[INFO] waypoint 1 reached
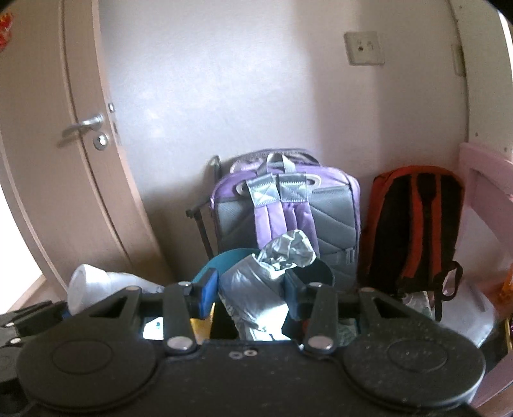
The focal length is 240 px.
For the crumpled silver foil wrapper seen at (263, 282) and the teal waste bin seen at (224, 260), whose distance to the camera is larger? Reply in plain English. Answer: The teal waste bin.
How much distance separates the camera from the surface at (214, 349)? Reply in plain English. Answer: The surface at (214, 349) sits about 0.056m away.
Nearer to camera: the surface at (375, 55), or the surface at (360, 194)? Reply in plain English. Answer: The surface at (375, 55) is closest.
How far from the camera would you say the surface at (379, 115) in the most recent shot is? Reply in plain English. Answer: The surface at (379, 115) in the most recent shot sits about 0.474m away.
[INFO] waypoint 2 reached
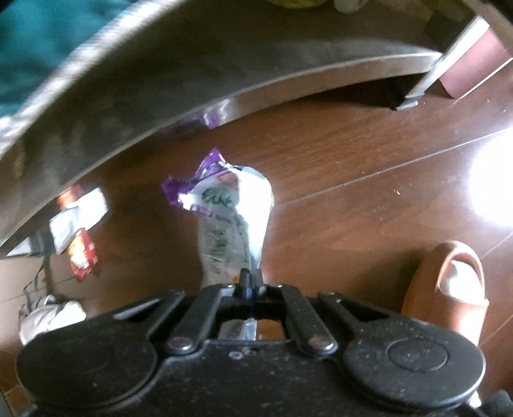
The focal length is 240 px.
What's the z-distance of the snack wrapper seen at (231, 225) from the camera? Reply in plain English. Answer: Close to 0.145m.
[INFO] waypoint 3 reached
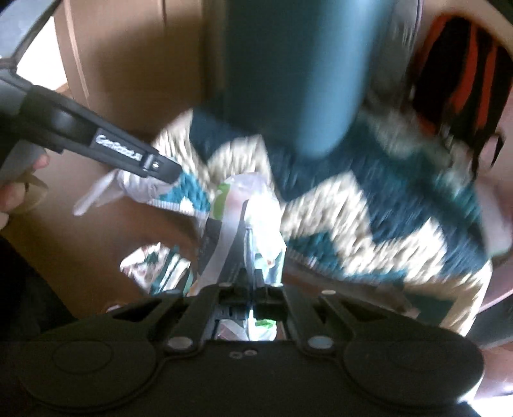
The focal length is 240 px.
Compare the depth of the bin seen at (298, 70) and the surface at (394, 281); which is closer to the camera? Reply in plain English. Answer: It's the bin seen at (298, 70).
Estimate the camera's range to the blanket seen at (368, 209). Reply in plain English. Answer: Estimated at 0.294m.
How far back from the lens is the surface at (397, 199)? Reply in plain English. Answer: The depth is 0.300m.
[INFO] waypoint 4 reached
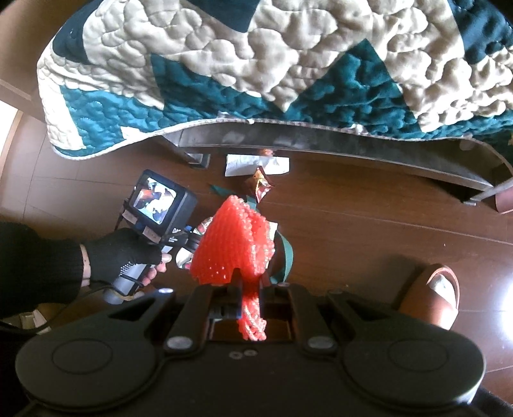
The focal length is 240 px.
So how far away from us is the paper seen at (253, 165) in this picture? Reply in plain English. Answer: Roughly 0.449m.
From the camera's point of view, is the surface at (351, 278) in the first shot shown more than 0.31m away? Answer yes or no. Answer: Yes.
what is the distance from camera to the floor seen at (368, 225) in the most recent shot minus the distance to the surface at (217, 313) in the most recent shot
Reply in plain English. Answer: The floor seen at (368, 225) in the most recent shot is farther by 0.293m.
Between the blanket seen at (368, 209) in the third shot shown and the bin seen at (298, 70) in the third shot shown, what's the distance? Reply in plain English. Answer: Around 0.198m, point to point.
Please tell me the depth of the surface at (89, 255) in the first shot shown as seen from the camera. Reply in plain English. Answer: About 0.775m from the camera.
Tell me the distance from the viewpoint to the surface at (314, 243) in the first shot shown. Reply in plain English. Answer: It's about 0.429m away.
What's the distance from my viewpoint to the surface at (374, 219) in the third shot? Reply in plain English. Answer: It's roughly 0.294m from the lens.
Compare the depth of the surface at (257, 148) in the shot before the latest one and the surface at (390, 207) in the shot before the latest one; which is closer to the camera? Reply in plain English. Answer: The surface at (390, 207) in the shot before the latest one, it seems.
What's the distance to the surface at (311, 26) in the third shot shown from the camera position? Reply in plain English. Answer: 0.180m or so.
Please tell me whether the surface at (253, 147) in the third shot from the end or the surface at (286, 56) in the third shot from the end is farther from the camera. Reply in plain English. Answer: The surface at (253, 147) in the third shot from the end, it's more distant.
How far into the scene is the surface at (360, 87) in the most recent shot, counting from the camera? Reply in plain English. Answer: That's 0.139m.
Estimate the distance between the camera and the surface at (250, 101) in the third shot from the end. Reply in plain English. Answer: I'd estimate 0.150m.
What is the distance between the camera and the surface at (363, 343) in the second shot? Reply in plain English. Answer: I'd estimate 0.052m.
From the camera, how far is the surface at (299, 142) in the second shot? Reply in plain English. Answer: Maybe 0.225m.
